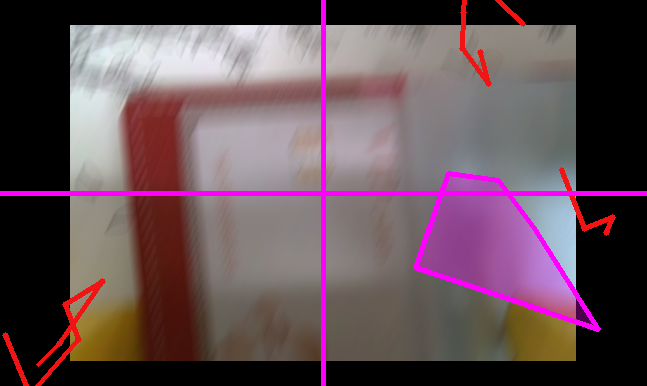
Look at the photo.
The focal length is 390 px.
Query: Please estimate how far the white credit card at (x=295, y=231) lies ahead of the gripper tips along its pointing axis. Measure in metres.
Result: 0.007
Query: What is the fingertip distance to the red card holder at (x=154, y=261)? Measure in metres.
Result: 0.041
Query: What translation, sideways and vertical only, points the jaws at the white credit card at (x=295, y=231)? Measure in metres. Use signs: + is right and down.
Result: -0.007, -0.019
